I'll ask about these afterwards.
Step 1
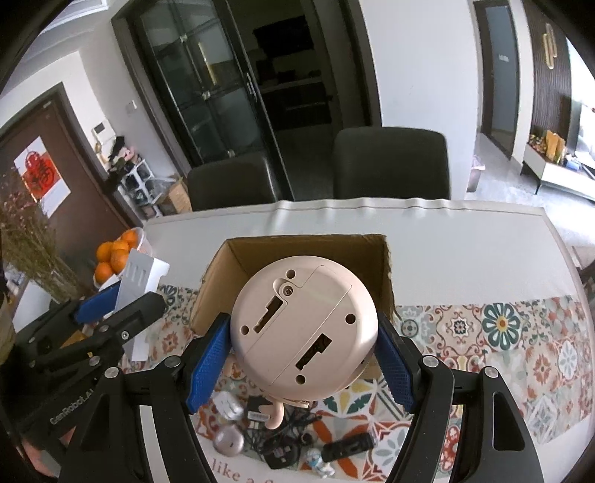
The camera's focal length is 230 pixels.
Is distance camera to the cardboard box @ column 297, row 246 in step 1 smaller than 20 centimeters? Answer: No
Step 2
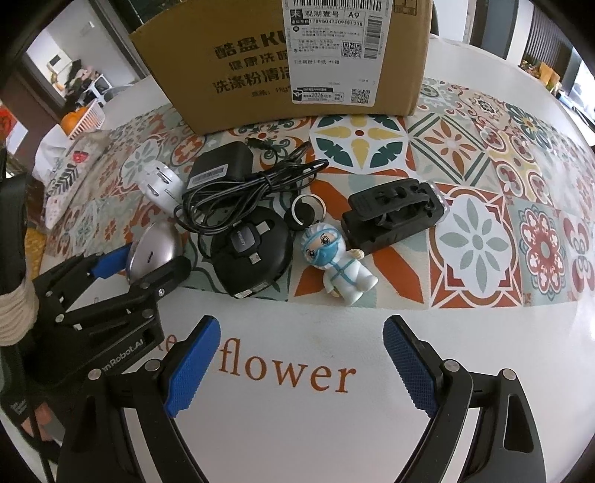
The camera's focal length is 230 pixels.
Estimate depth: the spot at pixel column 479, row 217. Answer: 13.9 centimeters
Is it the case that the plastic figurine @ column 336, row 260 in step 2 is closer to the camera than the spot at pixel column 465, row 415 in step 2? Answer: No
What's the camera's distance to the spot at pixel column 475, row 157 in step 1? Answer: 135.3 centimeters
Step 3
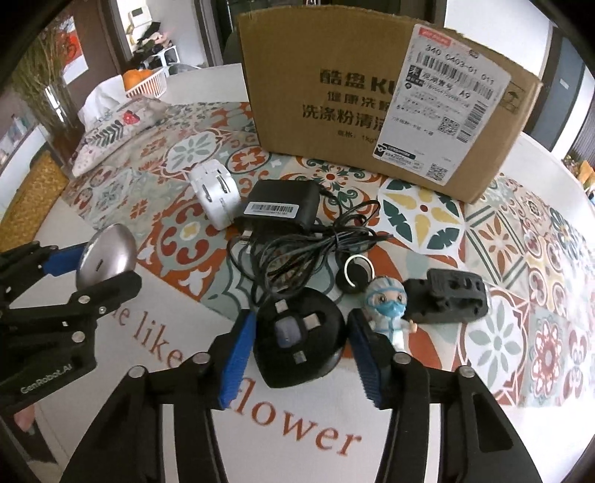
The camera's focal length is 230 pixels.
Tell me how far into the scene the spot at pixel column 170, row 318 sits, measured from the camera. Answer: 14.9 centimeters
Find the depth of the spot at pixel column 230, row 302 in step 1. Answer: 33.4 centimeters
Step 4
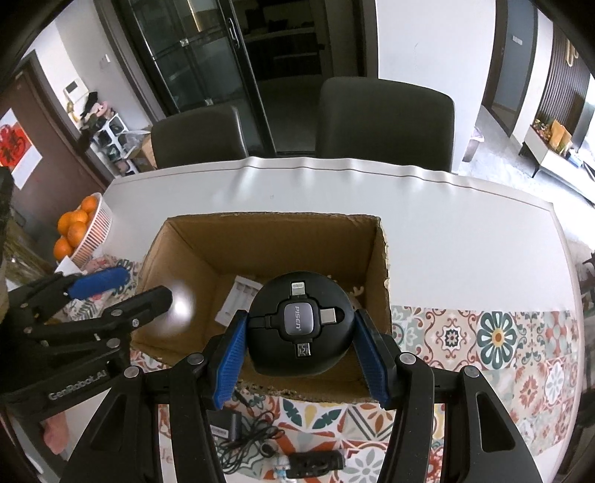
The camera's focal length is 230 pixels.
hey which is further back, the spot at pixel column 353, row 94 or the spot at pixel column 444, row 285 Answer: The spot at pixel column 353, row 94
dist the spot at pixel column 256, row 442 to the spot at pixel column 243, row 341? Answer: 25.3 centimeters
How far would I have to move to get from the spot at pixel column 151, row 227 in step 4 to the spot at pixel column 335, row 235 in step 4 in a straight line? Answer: 45.4 centimeters
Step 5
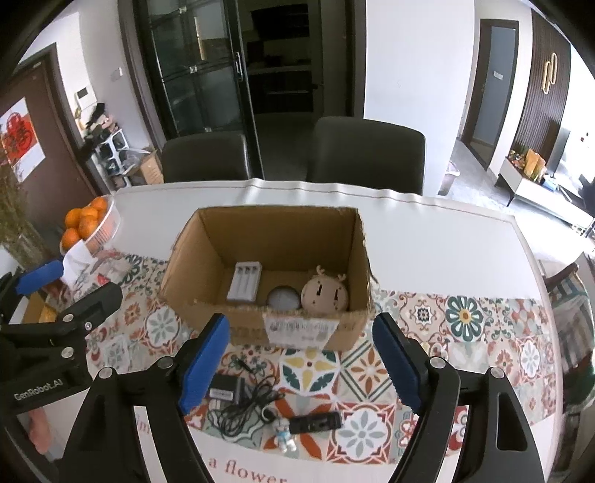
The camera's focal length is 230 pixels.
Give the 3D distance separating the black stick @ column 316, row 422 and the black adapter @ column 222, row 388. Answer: 13.5 centimeters
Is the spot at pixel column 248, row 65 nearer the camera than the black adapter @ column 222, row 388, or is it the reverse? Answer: The black adapter @ column 222, row 388
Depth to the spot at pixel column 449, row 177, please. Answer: 148.3 centimeters
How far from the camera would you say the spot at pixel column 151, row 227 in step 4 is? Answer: 45.3 centimeters
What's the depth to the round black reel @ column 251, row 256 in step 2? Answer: 13.2 centimeters
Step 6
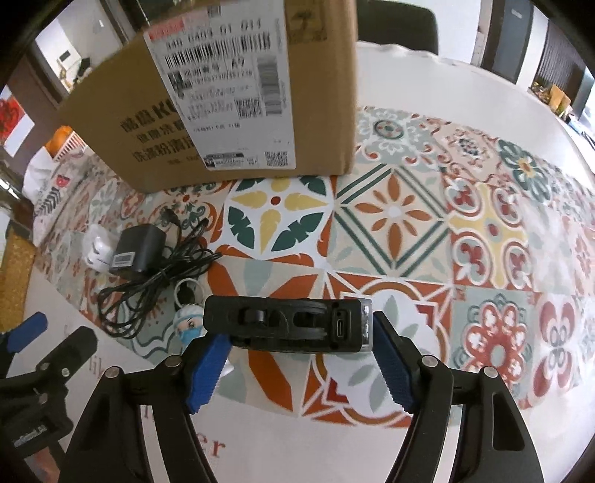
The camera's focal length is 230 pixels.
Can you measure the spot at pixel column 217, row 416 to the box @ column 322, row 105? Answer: 21.0 centimeters
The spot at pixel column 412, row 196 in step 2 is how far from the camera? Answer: 10.7 centimeters
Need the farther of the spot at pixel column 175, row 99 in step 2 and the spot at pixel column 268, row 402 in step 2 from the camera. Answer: The spot at pixel column 175, row 99 in step 2
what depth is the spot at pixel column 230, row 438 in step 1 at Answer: 24.8 centimeters
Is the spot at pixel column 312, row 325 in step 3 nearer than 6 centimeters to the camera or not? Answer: No
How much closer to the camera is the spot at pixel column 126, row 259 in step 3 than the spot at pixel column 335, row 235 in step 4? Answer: 9.3 centimeters
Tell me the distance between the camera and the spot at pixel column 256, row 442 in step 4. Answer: 23.1 centimeters
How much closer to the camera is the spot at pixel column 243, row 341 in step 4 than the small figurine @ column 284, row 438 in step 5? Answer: 13.0 centimeters
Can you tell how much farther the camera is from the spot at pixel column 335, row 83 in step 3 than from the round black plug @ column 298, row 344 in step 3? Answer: 2.7 centimeters
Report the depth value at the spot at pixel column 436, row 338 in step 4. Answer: 26.3 centimeters
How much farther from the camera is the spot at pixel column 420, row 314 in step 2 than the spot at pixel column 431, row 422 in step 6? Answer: 8.5 centimeters
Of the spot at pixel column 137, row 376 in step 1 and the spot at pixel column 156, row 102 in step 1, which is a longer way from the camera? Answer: The spot at pixel column 156, row 102 in step 1
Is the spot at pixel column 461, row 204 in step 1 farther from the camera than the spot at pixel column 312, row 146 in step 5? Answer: No
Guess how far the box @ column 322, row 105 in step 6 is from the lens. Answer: 11.1 centimeters
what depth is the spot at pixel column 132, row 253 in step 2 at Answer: 14.3 centimeters
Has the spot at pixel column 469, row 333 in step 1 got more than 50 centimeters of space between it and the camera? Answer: No
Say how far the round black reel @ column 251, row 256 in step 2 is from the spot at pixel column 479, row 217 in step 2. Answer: 17.3 centimeters
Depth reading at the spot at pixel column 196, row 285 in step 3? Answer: 16.1 centimeters
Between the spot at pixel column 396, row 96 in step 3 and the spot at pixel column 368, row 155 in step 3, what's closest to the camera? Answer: The spot at pixel column 396, row 96 in step 3
